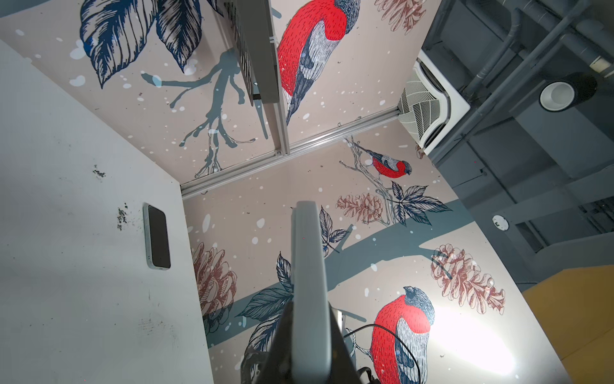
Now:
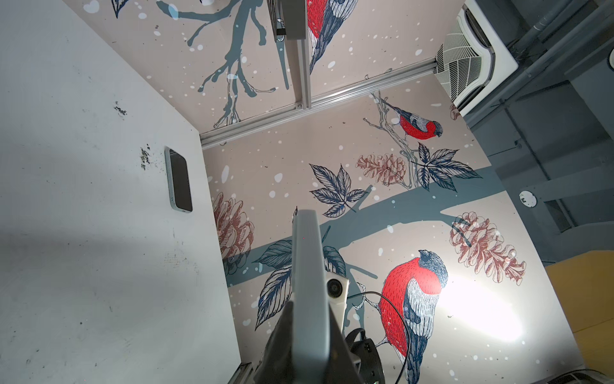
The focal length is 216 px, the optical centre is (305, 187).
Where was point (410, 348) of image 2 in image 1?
out of view
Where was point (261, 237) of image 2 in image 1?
[244, 288]
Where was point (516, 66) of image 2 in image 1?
[469, 107]
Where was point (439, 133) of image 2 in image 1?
[409, 172]
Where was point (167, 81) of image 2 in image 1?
[148, 139]
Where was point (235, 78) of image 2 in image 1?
[216, 132]
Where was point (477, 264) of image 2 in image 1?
[460, 296]
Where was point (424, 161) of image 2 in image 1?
[398, 198]
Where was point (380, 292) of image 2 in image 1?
[370, 336]
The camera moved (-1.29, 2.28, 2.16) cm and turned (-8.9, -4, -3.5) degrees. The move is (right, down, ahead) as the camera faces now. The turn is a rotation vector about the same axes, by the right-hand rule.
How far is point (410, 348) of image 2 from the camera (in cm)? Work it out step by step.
Same point in image 1: out of view, so can't triangulate
Estimated depth ≈ 63.5 cm
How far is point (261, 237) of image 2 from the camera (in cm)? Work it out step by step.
Same point in image 1: (244, 288)
Lens distortion: small, but non-square pixels can throw off triangulation
Estimated depth ≈ 74.1 cm
